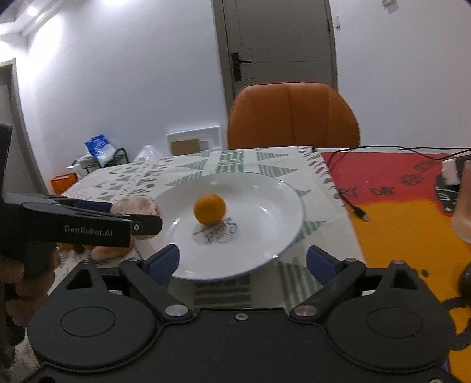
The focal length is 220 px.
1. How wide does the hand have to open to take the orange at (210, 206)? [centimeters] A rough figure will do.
4 centimeters.
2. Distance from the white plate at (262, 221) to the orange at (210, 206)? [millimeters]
69 millimeters.
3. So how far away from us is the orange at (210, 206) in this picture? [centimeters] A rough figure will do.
27 centimeters.
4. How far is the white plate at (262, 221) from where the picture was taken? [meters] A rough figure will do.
0.28 meters.
